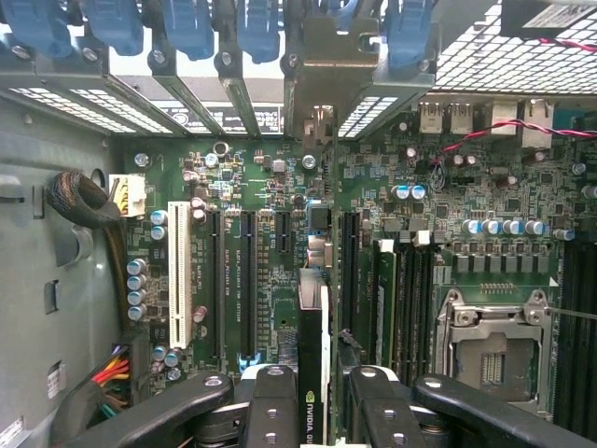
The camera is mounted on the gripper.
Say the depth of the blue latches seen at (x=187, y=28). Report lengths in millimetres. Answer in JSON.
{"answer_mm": 98}
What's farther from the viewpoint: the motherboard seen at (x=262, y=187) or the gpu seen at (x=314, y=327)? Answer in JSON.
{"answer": "motherboard"}
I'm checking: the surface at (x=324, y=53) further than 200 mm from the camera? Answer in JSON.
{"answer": false}
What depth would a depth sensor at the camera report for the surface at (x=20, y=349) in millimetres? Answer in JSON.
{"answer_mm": 145}
